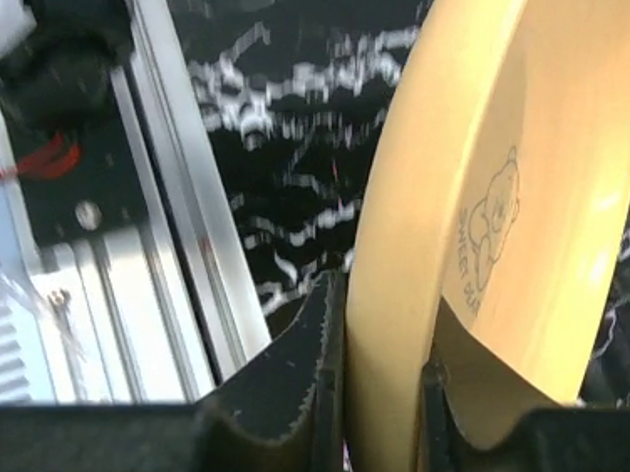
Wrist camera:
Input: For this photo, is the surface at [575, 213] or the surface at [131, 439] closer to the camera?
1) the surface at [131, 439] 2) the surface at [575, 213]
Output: 1) the surface at [131, 439]
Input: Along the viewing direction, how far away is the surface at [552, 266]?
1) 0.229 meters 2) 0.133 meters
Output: 1) 0.229 meters
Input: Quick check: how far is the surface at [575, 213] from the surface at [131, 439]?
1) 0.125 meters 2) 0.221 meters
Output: 2) 0.221 meters
